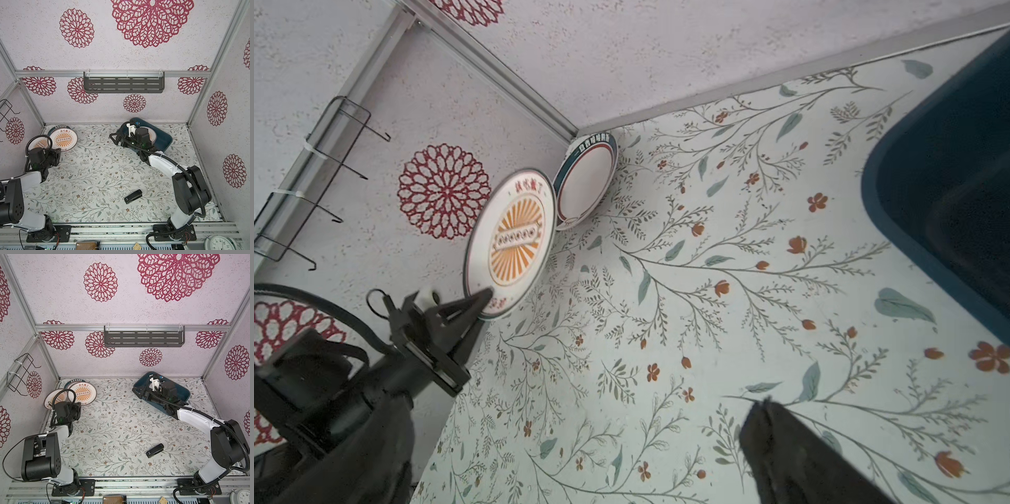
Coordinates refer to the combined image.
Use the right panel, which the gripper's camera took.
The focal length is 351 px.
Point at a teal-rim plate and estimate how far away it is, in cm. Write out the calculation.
Pixel: (586, 186)
Endpoints: (558, 230), (604, 132)
Apparent size = √((604 − 558)² + (230 − 132)²) = 108 px
Physical size ≈ 17.8 cm
Distance from the camera = focal length × physical size / apparent size = 351 × 17.8 / 108 = 57.9 cm
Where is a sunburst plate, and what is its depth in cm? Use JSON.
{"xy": [510, 243], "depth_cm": 44.8}
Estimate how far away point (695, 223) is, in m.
0.397
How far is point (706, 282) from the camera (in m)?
0.354
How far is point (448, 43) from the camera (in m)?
0.647
